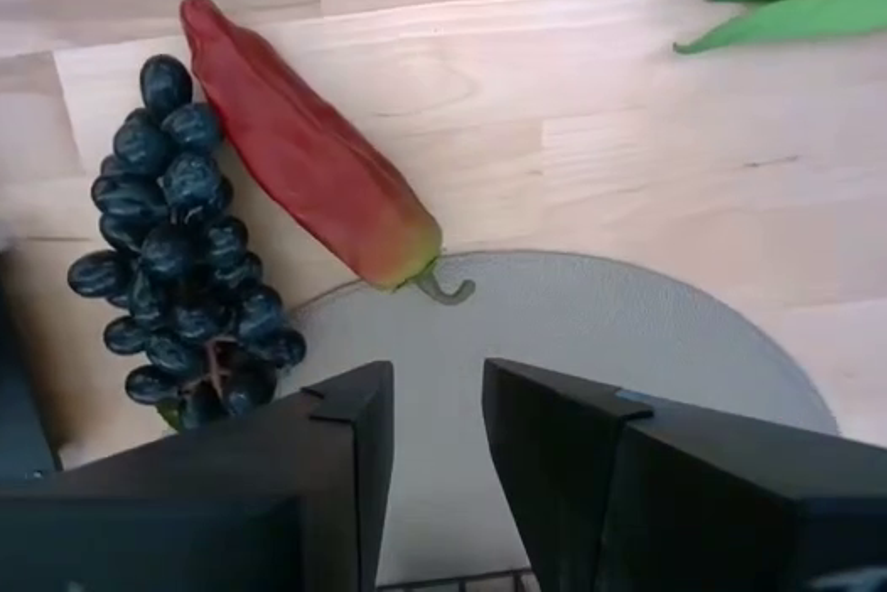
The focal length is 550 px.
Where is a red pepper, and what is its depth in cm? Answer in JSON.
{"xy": [312, 161], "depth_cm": 19.6}
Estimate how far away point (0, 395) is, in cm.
22.6
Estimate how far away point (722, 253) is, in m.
0.238
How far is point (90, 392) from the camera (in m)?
0.253
